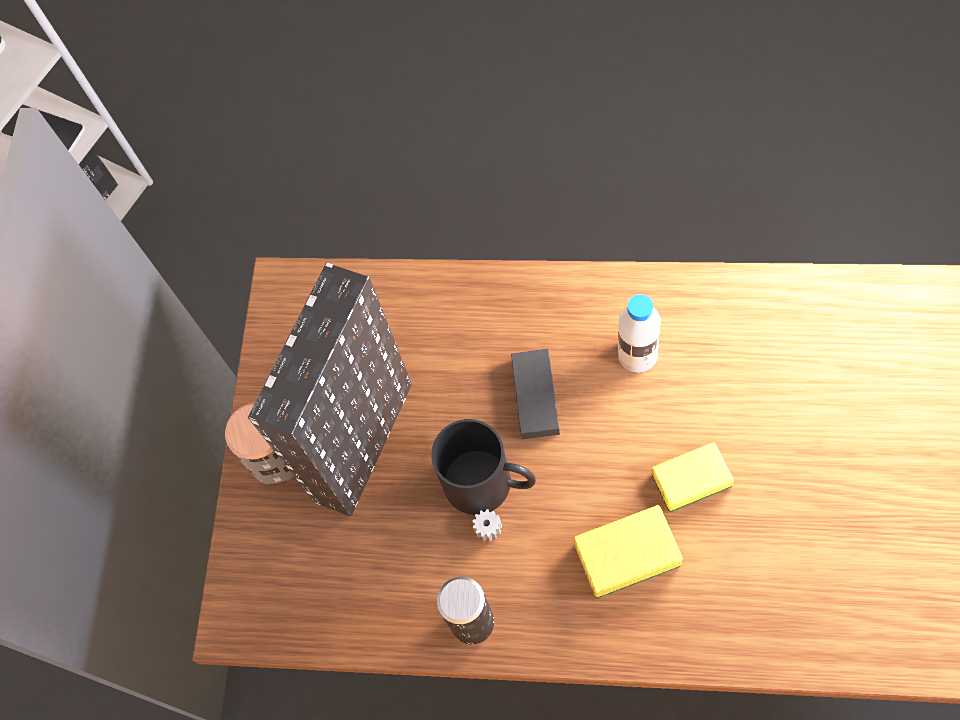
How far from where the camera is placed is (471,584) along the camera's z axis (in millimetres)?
1322

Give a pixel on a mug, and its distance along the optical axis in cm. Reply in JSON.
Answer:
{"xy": [474, 463], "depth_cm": 151.6}

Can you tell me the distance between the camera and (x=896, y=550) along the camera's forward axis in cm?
142.4

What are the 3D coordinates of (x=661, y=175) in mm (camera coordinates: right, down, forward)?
(370, -377, 2432)

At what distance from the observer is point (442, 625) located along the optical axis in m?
1.442

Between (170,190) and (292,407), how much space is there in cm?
143.9

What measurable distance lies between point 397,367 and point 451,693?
810 millimetres

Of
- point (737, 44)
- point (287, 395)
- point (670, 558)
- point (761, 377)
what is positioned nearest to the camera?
point (287, 395)

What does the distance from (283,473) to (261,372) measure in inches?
6.49

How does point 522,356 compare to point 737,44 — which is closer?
point 522,356

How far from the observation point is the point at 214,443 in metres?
2.022

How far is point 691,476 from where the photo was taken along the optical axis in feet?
4.786

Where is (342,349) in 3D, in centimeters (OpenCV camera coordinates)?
(-14.8, -1.1, 128.4)

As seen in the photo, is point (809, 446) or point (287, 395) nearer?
point (287, 395)

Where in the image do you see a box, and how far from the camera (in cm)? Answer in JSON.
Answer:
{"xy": [334, 390], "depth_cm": 130.1}

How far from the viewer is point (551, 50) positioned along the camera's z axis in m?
2.583

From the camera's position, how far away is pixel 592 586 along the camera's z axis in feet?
4.632

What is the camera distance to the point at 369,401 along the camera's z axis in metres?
1.427

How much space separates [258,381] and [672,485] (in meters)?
0.564
